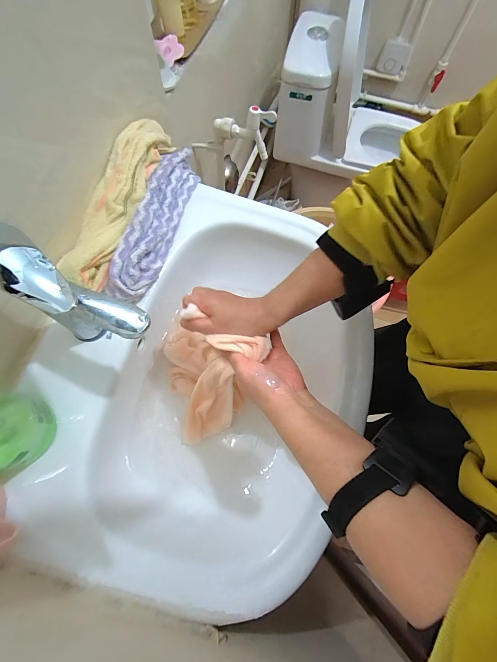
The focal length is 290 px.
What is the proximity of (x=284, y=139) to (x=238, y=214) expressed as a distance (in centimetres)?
78.3

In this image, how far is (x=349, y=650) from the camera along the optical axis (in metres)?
0.37

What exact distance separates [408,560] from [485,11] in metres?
1.74

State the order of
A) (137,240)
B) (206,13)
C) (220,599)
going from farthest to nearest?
(206,13), (137,240), (220,599)

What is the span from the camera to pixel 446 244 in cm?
21.4

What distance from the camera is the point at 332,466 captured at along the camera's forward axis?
0.828ft

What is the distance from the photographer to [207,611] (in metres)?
0.32

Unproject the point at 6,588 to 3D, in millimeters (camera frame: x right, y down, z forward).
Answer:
(-250, 266, 305)

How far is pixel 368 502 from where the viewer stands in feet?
0.74

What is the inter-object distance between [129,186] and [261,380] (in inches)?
13.16

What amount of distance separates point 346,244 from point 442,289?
10.7 cm

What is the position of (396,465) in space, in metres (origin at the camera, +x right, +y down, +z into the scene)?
(0.125, 0.113, 0.248)

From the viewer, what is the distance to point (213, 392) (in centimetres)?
43.3

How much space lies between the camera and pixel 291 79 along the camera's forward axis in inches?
35.88

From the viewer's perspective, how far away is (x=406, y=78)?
1297 millimetres

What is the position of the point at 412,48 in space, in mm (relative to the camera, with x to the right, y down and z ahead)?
(674, -1165, 1212)

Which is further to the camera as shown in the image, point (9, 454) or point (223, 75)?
point (223, 75)

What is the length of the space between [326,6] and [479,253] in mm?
1526

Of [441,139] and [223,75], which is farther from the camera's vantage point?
[223,75]

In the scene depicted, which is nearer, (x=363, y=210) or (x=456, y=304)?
(x=456, y=304)

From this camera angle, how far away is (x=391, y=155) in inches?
49.05

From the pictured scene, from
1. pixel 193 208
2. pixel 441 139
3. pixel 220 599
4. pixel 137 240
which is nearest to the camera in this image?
pixel 441 139

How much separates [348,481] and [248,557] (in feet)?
0.68
